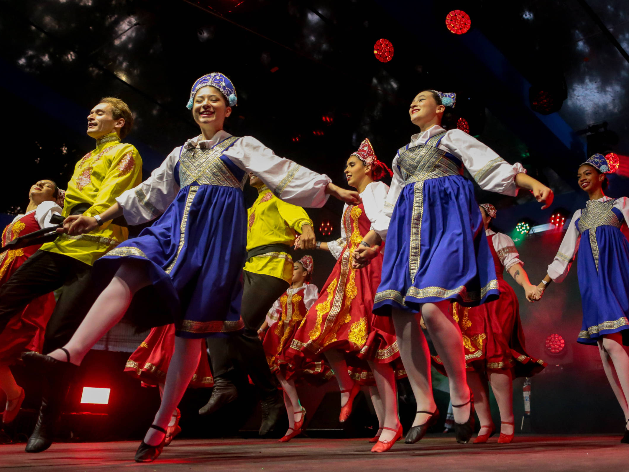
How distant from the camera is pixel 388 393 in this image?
3.11m

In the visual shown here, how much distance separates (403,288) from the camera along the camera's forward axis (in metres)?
2.44

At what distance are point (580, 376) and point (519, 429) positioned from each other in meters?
1.10

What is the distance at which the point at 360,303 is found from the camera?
364 cm

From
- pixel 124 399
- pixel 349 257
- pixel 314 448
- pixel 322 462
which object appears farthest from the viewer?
pixel 124 399

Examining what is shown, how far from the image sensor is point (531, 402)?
7.43m

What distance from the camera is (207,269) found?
88.5 inches

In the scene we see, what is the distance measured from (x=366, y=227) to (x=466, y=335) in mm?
1011

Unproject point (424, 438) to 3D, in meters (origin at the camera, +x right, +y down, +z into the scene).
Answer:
(0.96, 1.76, 4.91)

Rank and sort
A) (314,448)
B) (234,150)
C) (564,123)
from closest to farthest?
1. (234,150)
2. (314,448)
3. (564,123)

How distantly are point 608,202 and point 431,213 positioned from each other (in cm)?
212

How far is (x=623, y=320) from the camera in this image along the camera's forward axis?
349 centimetres

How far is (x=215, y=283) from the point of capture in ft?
7.37

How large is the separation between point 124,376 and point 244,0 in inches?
150

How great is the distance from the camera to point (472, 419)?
2.56 metres

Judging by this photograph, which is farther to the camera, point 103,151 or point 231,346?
point 231,346

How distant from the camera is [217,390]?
11.9 feet

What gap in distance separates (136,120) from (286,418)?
14.3ft

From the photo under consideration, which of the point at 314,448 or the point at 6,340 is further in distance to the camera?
the point at 6,340

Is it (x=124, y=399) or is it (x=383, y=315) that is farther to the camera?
(x=124, y=399)

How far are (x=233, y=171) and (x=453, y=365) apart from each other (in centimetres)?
126

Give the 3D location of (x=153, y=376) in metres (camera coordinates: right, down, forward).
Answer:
(-1.04, 0.91, 3.66)

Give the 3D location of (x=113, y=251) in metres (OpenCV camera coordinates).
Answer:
(-0.74, 0.06, 2.08)
